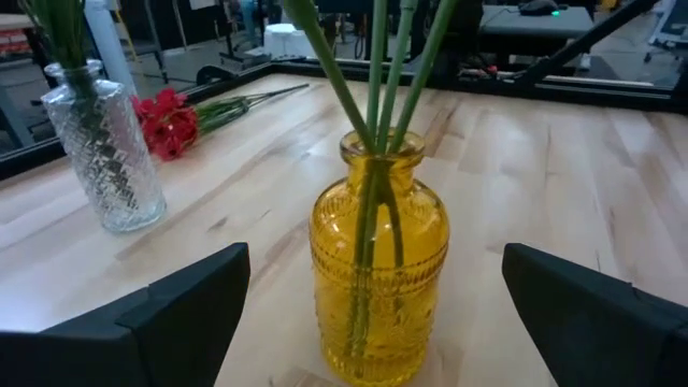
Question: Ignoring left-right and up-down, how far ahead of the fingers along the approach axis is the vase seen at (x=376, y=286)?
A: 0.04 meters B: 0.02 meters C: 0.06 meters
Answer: B: 0.02 meters

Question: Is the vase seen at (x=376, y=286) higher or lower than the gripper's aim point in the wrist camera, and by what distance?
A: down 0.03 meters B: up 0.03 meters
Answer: A: down 0.03 meters

